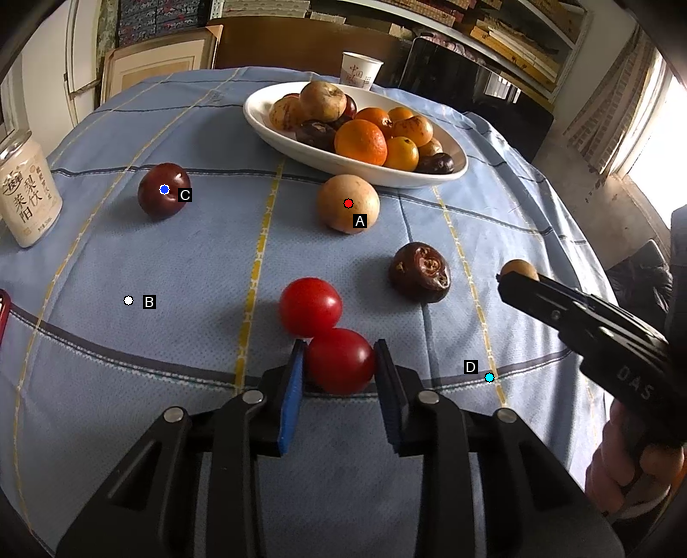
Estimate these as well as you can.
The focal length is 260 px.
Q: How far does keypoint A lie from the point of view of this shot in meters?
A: roughly 0.166 m
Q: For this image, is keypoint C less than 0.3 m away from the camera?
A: yes
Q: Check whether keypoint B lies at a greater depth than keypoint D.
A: no
